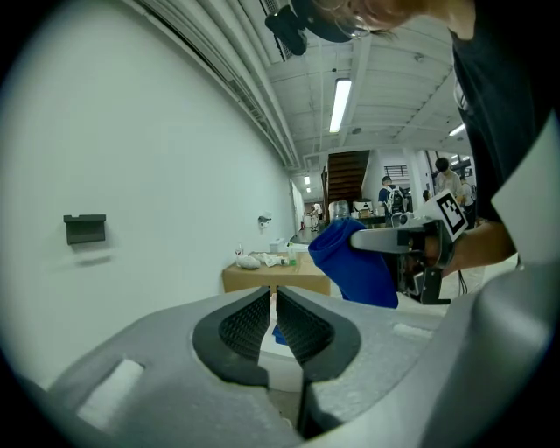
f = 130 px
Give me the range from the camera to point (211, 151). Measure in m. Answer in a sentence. Point (211, 151) sits about 1.02 m away.
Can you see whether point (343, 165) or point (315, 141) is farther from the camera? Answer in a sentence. Point (343, 165), it's more distant.
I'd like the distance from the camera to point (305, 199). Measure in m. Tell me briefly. Estimated at 4.92 m.
